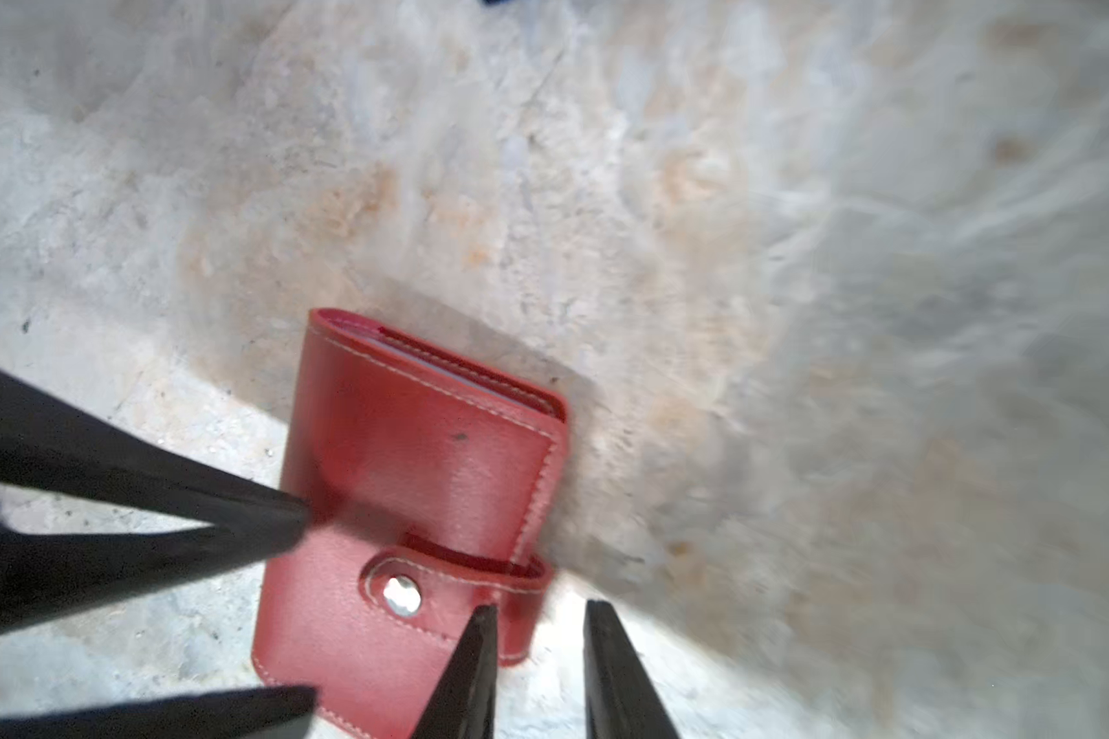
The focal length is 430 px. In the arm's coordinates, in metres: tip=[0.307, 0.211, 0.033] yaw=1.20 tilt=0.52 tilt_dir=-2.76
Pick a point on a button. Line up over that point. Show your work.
Button: pixel (404, 600)
Where the gripper would land: (562, 584)
Offset right in the image ~ -0.035 m
Offset up in the image ~ -0.001 m
Image right, in the arm's axes = (cos(yaw), sin(yaw)) = (cos(1.20), sin(1.20)) = (0.362, 0.932)
Image up, in the arm's axes = (-sin(yaw), cos(yaw)) = (-0.932, 0.362)
Move = offset right * image right + offset up * image up = -0.035 * (0.362, 0.932) + (-0.001) * (-0.932, 0.362) = (-0.012, -0.033) m
New position = tip + move = (0.307, 0.211) + (-0.012, -0.033) = (0.295, 0.178) m
Distance to move = sqrt((-0.012)**2 + (-0.033)**2) = 0.035 m
Lined up before moving (within 0.02 m)? 0.035 >= 0.02, so no
